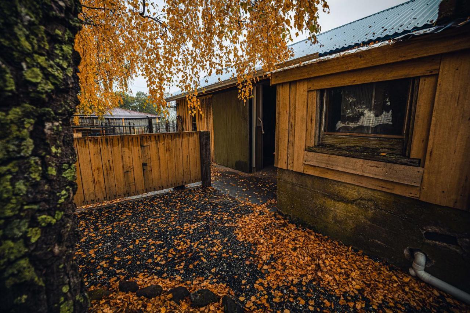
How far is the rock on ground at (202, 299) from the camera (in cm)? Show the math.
Edges: (191, 305), (217, 295)
Physical size ~ 28.3 cm
Size in the image = sqrt((217 - 191)**2 + (305 - 295)**2) = 28 px
Focal length ~ 190 px
Depth = focal length * physical size / size in the image = 190 * 28.3 / 28 = 192.0 cm
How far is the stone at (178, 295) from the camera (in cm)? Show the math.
Edges: (171, 299), (187, 289)
Physical size ~ 20.4 cm
Size in the image = sqrt((187 - 171)**2 + (299 - 289)**2) = 19 px
Depth = focal length * physical size / size in the image = 190 * 20.4 / 19 = 204.0 cm
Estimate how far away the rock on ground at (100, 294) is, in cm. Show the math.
Edges: (88, 295), (110, 292)
Physical size ~ 22.5 cm
Size in the image = sqrt((110 - 88)**2 + (295 - 292)**2) = 22 px
Depth = focal length * physical size / size in the image = 190 * 22.5 / 22 = 194.3 cm
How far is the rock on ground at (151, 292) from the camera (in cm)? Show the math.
Edges: (137, 295), (162, 288)
Physical size ~ 27.7 cm
Size in the image = sqrt((162 - 137)**2 + (295 - 288)**2) = 26 px
Depth = focal length * physical size / size in the image = 190 * 27.7 / 26 = 202.4 cm
